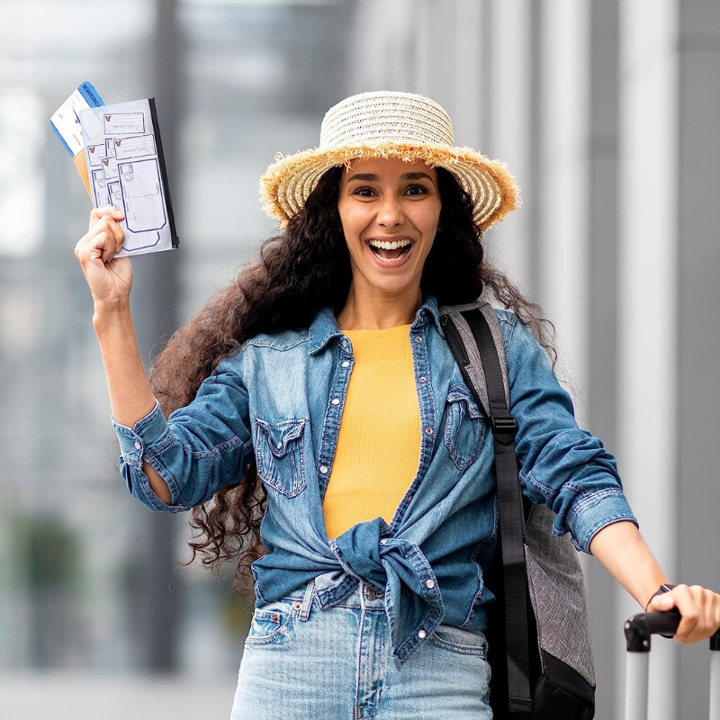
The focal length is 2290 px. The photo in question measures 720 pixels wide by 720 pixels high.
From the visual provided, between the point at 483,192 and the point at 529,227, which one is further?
the point at 529,227

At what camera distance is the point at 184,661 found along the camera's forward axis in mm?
15898

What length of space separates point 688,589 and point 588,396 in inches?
196

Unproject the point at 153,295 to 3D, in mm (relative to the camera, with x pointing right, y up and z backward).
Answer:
(-1453, 453, -16109)

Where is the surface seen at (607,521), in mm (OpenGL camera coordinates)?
(454, -297, -4207)

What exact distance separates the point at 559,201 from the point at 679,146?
122 inches

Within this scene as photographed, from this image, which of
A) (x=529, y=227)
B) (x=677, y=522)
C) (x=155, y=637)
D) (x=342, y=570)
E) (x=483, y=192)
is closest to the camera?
(x=342, y=570)

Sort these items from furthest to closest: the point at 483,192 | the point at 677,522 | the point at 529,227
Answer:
the point at 529,227, the point at 677,522, the point at 483,192

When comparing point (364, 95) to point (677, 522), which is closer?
point (364, 95)

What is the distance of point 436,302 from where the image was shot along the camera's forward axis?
5102 millimetres

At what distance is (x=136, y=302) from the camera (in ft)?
53.2

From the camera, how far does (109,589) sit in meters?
16.0

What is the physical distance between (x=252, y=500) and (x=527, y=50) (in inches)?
249

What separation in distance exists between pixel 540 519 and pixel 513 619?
1.07 ft

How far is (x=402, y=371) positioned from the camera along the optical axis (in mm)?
4820

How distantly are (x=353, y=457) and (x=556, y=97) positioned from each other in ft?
17.7

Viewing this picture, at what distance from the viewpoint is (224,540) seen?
18.6 feet

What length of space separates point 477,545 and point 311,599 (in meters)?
0.37

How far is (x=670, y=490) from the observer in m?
6.56

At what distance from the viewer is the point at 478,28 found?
1420cm

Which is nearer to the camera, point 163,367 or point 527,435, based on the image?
point 527,435

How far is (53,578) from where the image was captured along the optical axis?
52.9 ft

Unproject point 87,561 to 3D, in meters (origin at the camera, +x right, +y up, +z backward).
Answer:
(-1.92, -1.42, -16.11)
